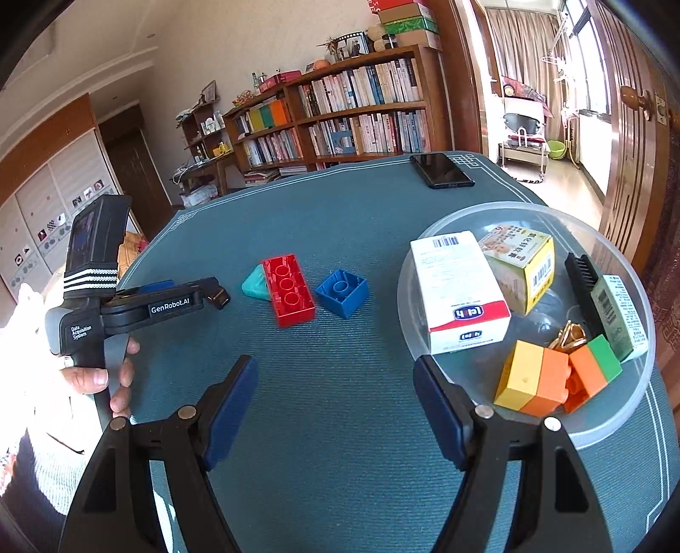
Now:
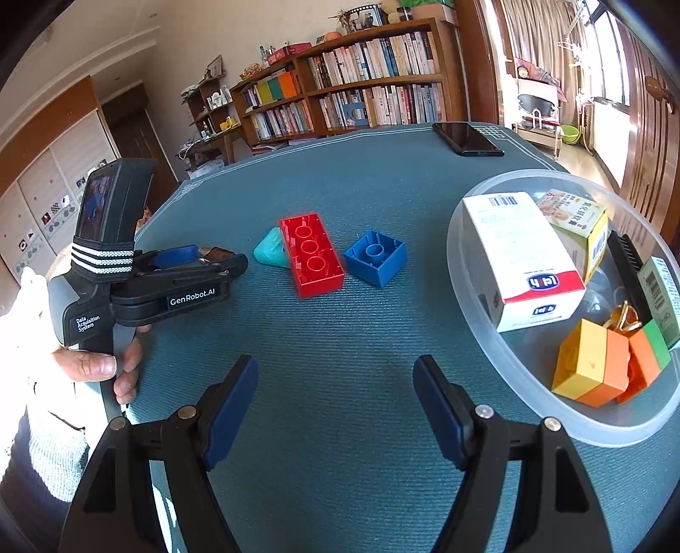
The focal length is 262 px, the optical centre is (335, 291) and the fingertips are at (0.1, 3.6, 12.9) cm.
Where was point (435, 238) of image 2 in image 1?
[396, 272]
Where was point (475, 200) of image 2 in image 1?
[420, 244]
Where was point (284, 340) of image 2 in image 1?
[266, 362]
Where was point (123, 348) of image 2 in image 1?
[116, 367]
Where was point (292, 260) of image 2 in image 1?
[273, 295]
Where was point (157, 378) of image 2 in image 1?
[150, 398]
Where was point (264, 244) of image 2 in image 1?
[250, 280]
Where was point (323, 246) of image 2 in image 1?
[298, 283]
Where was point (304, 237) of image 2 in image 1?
[282, 275]
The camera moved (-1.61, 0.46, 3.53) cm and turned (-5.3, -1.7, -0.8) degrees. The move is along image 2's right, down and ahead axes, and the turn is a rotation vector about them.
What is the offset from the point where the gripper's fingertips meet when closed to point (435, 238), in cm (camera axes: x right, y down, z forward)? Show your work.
Match in image 1: (396, 272)
Lens distortion: too large to triangulate
Estimated depth ≈ 19.6 cm
Right of the camera ≈ 8.0 cm
Down from the camera ≈ -4.2 cm
Offset = (right, down, depth) - fingertips = (8.0, -4.2, 19.6) - (0.1, 3.6, 12.9) = (7.9, -7.8, 6.7) cm
Would closing now pinch that exact spot? no
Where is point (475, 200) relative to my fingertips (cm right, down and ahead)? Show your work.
Match in image 1: (420, 244)
Lens distortion: too large to triangulate
Estimated depth ≈ 12.5 cm
Right of the camera ≈ 7.8 cm
Down from the camera ≈ -5.0 cm
Offset = (right, down, depth) - fingertips = (7.8, -5.0, 12.5) - (0.1, 3.6, 12.9) = (7.7, -8.6, -0.4) cm
Would closing now pinch that exact spot? no
